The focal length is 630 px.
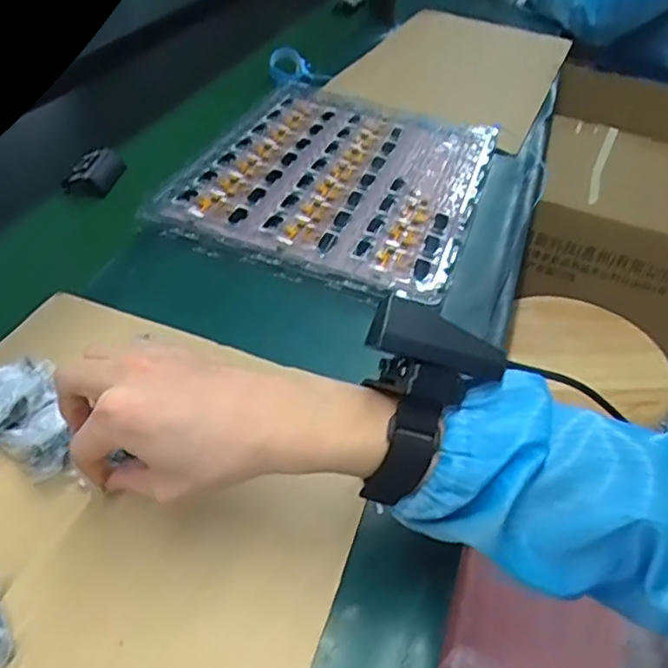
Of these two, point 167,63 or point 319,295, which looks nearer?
point 319,295

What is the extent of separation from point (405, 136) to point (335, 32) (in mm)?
615

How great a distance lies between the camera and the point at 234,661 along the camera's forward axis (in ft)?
1.130

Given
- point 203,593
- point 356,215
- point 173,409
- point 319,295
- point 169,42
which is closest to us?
point 173,409

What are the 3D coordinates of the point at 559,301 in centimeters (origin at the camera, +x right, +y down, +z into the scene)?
(38.9, -5.6, 108.4)

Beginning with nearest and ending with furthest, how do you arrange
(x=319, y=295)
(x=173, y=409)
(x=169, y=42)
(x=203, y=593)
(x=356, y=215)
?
1. (x=173, y=409)
2. (x=203, y=593)
3. (x=319, y=295)
4. (x=356, y=215)
5. (x=169, y=42)

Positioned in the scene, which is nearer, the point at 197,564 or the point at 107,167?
the point at 197,564

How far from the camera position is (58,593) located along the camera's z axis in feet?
1.173

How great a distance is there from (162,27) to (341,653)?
1561 mm

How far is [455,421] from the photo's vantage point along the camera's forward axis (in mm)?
330

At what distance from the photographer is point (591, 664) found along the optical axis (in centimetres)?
63.1

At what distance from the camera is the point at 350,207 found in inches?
25.91

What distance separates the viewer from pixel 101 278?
0.598 meters

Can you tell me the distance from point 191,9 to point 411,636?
155.9cm

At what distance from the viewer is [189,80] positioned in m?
1.647

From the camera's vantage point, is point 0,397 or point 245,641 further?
point 0,397

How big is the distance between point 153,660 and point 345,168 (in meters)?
0.542

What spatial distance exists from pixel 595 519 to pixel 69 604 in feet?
0.952

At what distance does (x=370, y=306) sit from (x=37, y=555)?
0.331 metres

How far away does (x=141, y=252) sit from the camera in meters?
0.603

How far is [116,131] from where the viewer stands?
1.639 meters

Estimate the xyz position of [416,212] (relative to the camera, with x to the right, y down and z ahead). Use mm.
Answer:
(89, -131, 675)

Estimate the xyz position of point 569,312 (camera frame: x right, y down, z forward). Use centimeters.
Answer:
(40.1, -3.6, 106.5)
